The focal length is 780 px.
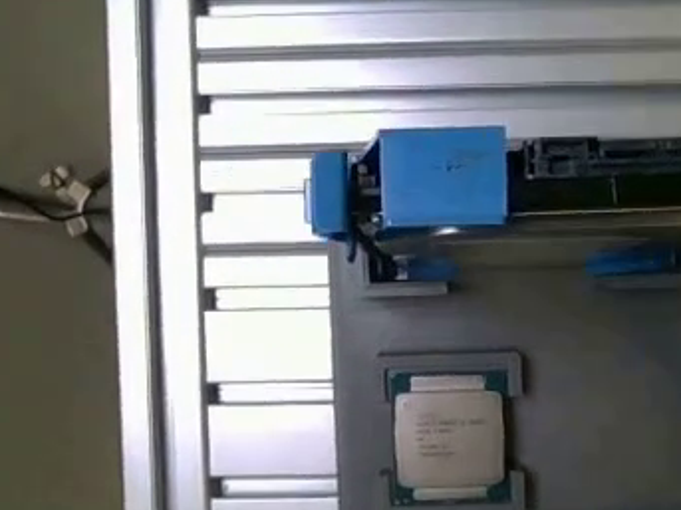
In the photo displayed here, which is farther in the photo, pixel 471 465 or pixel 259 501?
pixel 259 501

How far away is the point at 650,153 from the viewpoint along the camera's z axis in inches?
6.18

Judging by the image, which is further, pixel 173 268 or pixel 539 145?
pixel 173 268

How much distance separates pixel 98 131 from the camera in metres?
1.183

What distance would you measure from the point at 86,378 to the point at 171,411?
897mm

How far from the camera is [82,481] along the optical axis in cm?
116.1

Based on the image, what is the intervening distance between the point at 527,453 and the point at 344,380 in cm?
7.8

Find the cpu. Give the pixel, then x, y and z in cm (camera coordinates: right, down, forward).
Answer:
[447, 433], at (4.0, 6.7, 28.8)

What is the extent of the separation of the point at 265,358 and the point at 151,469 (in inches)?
2.54

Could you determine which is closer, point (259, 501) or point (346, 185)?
point (346, 185)

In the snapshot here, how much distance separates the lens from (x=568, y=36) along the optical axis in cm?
31.1

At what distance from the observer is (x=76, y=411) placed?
1165 millimetres

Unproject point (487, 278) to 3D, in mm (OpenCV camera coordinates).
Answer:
(58, 9, 303)

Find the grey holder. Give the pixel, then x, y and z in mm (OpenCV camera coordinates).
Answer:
[622,429], at (111, 69, 294)

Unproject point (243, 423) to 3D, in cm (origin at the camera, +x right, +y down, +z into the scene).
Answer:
(-3.9, 6.9, 31.9)

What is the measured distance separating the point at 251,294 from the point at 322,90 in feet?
0.286

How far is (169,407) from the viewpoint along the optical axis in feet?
1.073

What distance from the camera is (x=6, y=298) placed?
46.80 inches

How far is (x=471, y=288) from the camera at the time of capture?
30.4 centimetres
